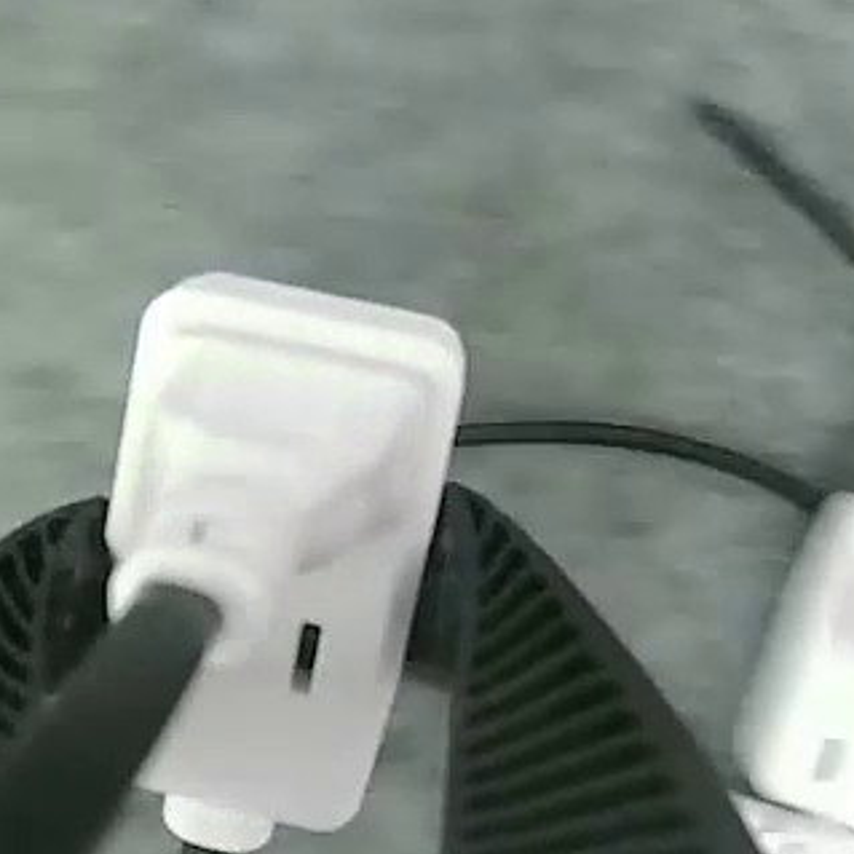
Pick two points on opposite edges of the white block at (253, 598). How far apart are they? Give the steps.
True size ≈ 6.2 cm
Edges: (205, 843), (315, 292)
Size in the image = sqrt((315 - 205)^2 + (843 - 292)^2) = 562 px
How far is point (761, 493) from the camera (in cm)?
21.1
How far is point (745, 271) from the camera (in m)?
0.213
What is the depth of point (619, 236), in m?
0.211
